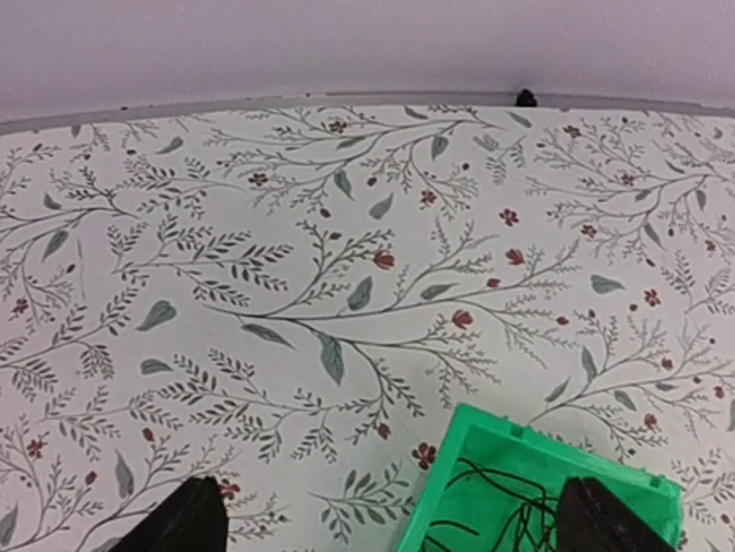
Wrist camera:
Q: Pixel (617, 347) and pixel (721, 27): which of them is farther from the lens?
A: pixel (721, 27)
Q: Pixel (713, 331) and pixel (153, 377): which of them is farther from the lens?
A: pixel (713, 331)
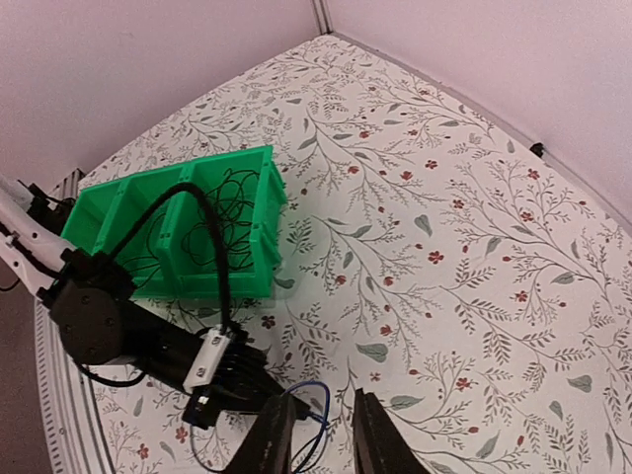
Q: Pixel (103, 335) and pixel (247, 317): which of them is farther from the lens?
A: pixel (247, 317)
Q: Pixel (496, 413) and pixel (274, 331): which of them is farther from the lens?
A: pixel (274, 331)
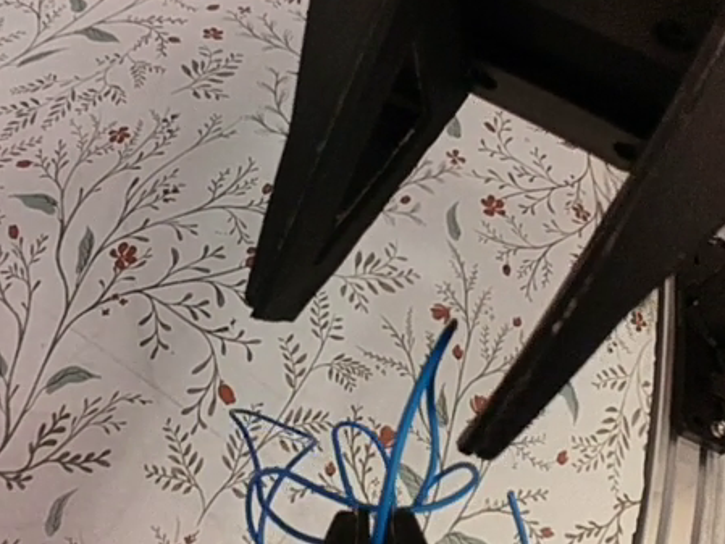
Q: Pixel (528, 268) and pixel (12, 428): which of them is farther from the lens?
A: pixel (528, 268)
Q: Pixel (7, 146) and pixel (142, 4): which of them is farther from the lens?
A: pixel (142, 4)
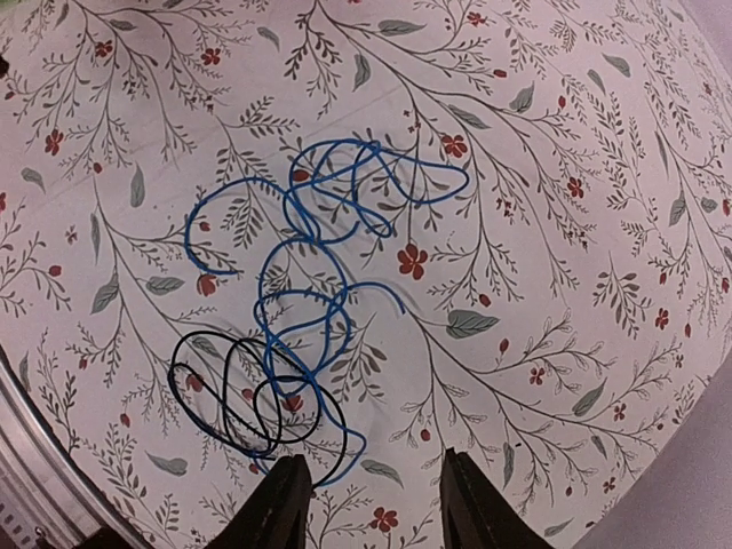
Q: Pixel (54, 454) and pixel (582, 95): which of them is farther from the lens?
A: pixel (582, 95)
